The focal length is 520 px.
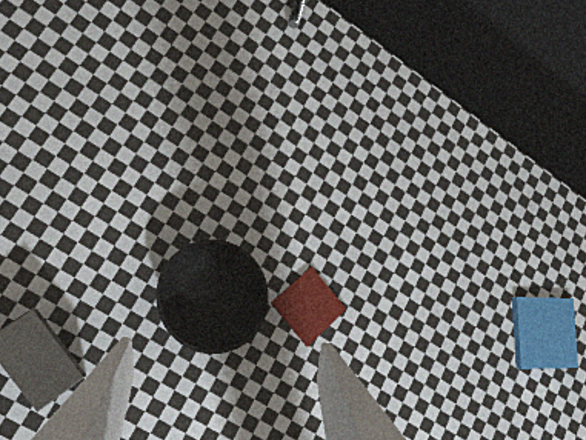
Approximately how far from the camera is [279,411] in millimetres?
402

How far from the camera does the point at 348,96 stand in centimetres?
48.7

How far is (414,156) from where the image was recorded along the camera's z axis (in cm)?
50.0

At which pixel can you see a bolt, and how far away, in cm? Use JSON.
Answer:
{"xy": [299, 3], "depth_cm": 47.4}

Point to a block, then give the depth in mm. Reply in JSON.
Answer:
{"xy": [34, 359], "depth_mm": 322}

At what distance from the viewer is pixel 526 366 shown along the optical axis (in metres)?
0.488

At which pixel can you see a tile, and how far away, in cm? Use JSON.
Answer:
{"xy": [308, 306], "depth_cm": 42.6}

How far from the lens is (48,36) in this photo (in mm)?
401

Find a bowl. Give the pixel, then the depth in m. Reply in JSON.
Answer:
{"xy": [213, 296], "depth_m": 0.399}

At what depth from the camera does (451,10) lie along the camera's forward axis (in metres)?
0.777

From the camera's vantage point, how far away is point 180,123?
1.392ft
